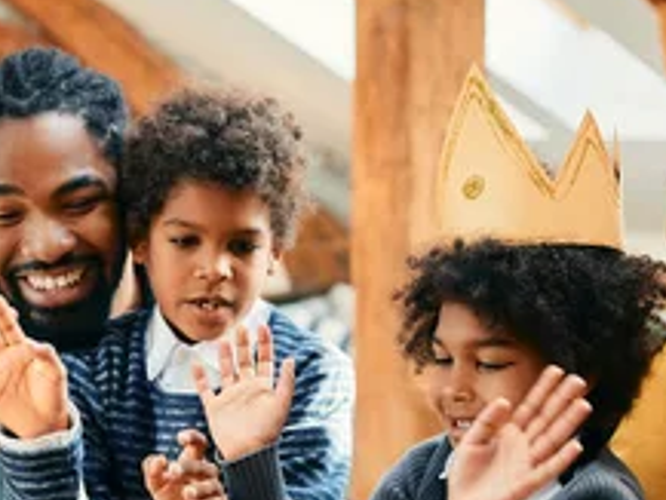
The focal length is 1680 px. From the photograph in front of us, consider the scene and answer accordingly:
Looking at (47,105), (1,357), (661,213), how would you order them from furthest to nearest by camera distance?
(661,213)
(47,105)
(1,357)

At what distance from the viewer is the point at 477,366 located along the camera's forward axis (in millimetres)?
1563

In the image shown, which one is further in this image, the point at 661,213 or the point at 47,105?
the point at 661,213

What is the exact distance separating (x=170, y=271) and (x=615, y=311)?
0.47 metres

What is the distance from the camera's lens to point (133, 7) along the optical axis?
21.5ft

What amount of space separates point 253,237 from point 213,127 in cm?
12

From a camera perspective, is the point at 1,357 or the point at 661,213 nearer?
the point at 1,357

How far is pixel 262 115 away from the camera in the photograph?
1844 millimetres

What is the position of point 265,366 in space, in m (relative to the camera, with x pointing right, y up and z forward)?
(-0.06, -0.11, 1.59)

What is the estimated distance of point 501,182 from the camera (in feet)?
5.46

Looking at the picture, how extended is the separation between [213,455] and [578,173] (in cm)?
47

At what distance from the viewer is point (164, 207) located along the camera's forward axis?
176cm

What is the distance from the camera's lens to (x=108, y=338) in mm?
1830

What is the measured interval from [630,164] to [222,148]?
377 centimetres

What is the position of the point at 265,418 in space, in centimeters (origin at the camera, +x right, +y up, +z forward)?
(-6, -16, 156)

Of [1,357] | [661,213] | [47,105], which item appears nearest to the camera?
[1,357]

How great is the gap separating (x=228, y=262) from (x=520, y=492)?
0.56 m

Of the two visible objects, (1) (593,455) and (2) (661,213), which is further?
(2) (661,213)

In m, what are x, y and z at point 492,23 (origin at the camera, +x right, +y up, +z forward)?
(0.52, 0.74, 5.58)

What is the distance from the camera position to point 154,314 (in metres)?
1.82

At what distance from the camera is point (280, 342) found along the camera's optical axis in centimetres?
181

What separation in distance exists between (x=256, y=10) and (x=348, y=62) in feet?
1.23

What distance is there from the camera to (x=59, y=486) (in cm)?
154
